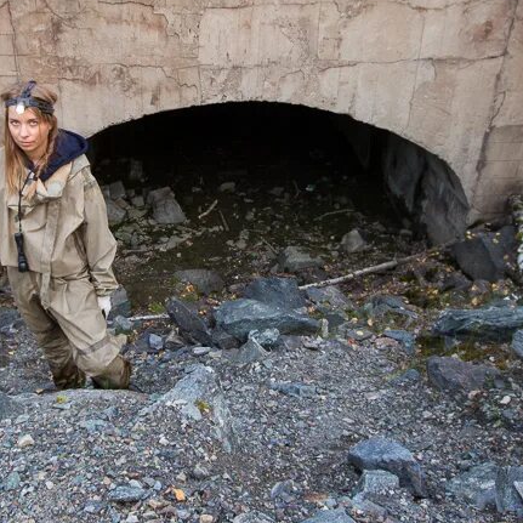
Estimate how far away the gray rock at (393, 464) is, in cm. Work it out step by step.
Endpoints: (348, 451), (426, 485)
Physical size ≈ 36.9 cm
Apparent size = sqrt((426 - 348)^2 + (485 - 451)^2) = 85 px
Focal length ≈ 620 px
Distance from the camera = focal length * physical size / apparent size = 620 * 36.9 / 85 = 269.2 cm
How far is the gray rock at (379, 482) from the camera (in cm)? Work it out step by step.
Endpoints: (358, 483), (399, 483)
Physical size ≈ 17.0 cm
Apparent size = 399 - 358 = 41 px
Distance from the camera = focal length * physical size / apparent size = 620 * 17.0 / 41 = 257.1 cm
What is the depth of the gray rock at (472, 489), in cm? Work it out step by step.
Endpoints: (446, 486), (496, 486)
Physical size ≈ 21.1 cm
Apparent size = 496 - 446 = 50 px
Distance from the camera = focal length * physical size / apparent size = 620 * 21.1 / 50 = 261.6 cm
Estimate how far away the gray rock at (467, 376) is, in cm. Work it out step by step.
Endpoints: (426, 360), (499, 377)
Physical size ≈ 41.8 cm
Apparent size = sqrt((499 - 426)^2 + (377 - 360)^2) = 75 px
Distance from the camera = focal length * physical size / apparent size = 620 * 41.8 / 75 = 345.5 cm
